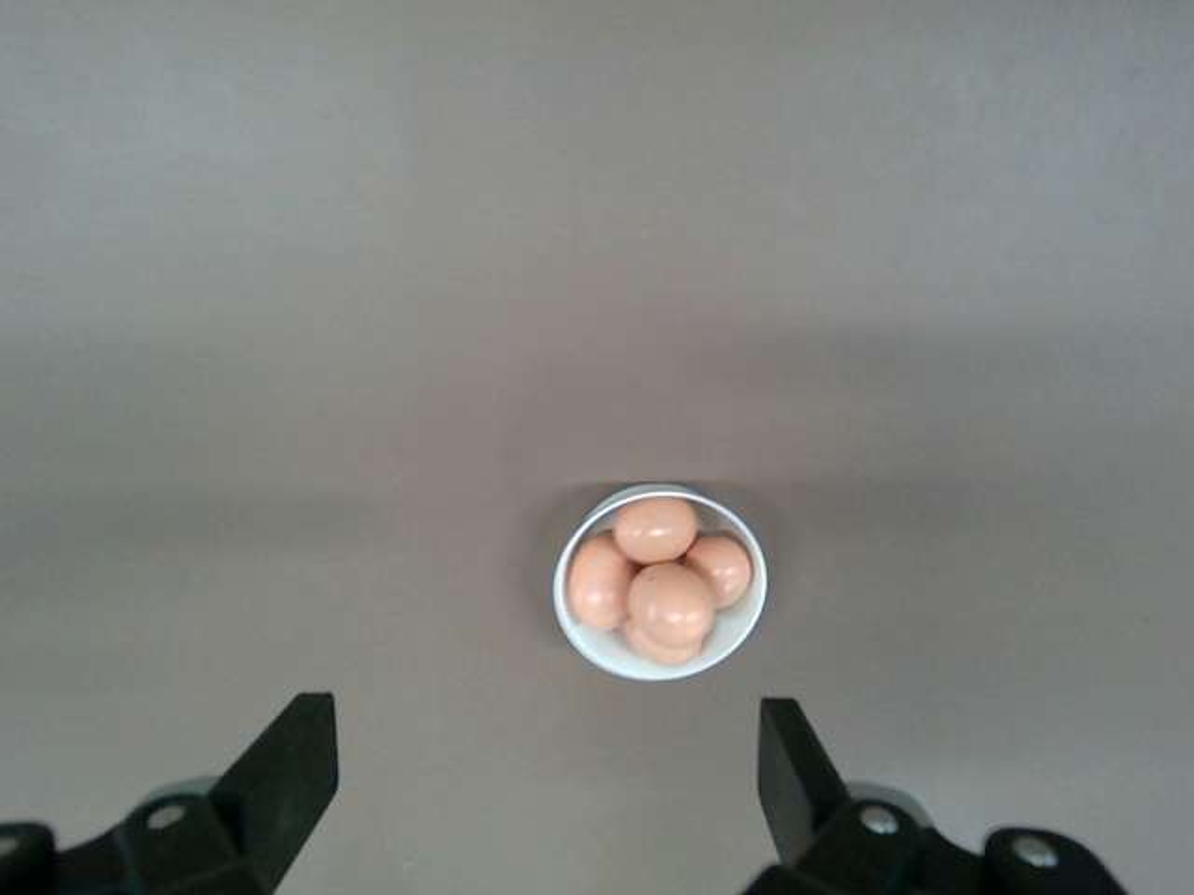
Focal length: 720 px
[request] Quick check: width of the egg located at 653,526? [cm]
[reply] Something like 4.9 cm.
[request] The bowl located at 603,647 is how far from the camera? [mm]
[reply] Its depth is about 424 mm.
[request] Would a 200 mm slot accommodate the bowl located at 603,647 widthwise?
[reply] Yes
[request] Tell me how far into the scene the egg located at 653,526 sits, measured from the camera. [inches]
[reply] Depth: 15.5 in.
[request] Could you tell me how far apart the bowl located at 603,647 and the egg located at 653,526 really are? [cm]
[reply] Around 8.5 cm, point to point.
